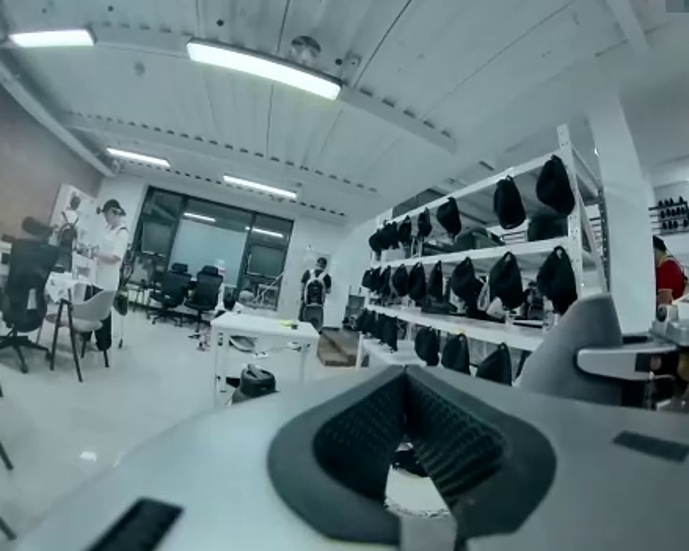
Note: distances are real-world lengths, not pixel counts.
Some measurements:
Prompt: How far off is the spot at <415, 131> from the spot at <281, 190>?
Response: Roughly 247.9 cm in a straight line.

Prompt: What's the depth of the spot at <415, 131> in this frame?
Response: 195.0 cm, roughly.

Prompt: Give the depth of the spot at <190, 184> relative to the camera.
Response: It's roughly 455.8 cm from the lens.

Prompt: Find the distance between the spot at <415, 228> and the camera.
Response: Its depth is about 193.3 cm.

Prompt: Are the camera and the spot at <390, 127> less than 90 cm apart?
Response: no

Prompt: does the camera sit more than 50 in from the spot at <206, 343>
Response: yes

